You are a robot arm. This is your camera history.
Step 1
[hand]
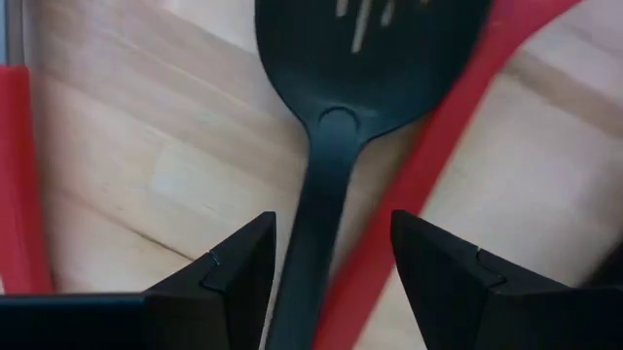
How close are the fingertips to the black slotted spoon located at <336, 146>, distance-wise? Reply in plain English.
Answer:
Distance is 28 mm.
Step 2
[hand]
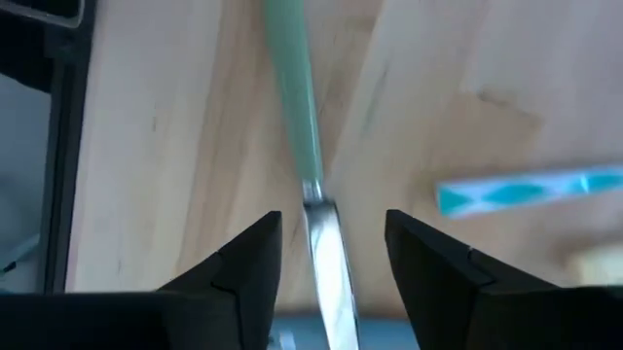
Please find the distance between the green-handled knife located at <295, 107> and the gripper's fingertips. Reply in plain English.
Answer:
I'd put it at 71 mm.
